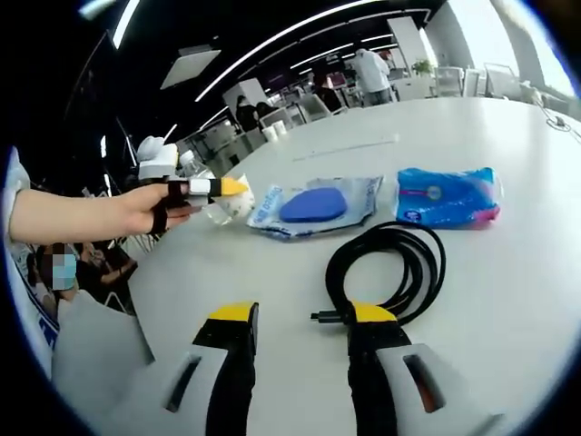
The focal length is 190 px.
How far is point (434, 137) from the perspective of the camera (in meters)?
0.318

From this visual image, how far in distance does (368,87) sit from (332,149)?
238.9cm

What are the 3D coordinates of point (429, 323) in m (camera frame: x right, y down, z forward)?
(0.099, 0.079, 0.106)

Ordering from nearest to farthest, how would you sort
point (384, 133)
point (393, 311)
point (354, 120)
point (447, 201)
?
point (393, 311)
point (447, 201)
point (384, 133)
point (354, 120)

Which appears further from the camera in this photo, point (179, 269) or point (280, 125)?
point (280, 125)

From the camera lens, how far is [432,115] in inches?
17.02

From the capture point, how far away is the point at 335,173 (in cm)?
36.2

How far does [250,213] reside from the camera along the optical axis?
0.380 metres

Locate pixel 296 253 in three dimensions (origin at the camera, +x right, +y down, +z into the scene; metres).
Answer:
(-0.005, 0.041, 0.235)

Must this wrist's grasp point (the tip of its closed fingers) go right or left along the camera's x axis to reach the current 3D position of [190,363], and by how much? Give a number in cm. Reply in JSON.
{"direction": "left", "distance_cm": 4.9}

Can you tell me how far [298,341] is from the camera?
14.4 centimetres

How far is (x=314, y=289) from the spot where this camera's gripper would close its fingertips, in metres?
0.057

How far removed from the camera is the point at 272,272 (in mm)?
227

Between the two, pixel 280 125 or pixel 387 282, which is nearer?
pixel 387 282

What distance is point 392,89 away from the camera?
2085 millimetres

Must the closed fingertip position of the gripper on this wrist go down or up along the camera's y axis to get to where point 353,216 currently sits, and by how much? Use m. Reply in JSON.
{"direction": "up", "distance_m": 0.060}

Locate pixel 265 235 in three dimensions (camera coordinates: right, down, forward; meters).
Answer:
(-0.054, 0.023, 0.295)

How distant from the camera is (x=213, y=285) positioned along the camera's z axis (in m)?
0.251

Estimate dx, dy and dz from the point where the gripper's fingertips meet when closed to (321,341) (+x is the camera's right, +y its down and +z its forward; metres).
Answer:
(0.007, 0.045, 0.009)

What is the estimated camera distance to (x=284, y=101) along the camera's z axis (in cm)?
310.7

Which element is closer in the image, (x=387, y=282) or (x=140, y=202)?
(x=387, y=282)

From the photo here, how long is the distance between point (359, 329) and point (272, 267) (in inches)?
6.59

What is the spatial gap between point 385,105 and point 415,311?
3.072 ft

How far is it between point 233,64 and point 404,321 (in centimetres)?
515.4

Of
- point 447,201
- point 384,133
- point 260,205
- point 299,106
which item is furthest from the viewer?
point 299,106

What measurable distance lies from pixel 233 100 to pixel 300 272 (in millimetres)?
6106

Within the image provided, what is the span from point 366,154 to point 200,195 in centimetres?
33.1
